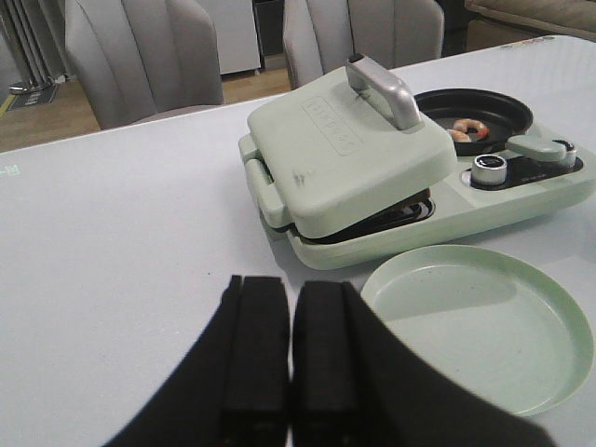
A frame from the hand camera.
how far is the spot at pixel [366, 389] from the spot at pixel [142, 254] in real life
Answer in centimetres. Reply in plain English.
Answer: Looks like 50.0 centimeters.
How far is the spot at pixel [105, 46] from the spot at pixel [336, 272] (centimetres)? Reply in plain English.
Answer: Looks like 137.5 centimeters.
When you look at this photo, can you tell me which of the two, the spot at pixel [210, 205] or the spot at pixel [148, 81], is positioned farther away from the camera that took it? Reply in plain English.
Answer: The spot at pixel [148, 81] is further.
Tell me the distance from the viewpoint to the spot at pixel [142, 254]. Answer in centimetres. Reply in plain English.
Answer: That's 53.5 centimeters.
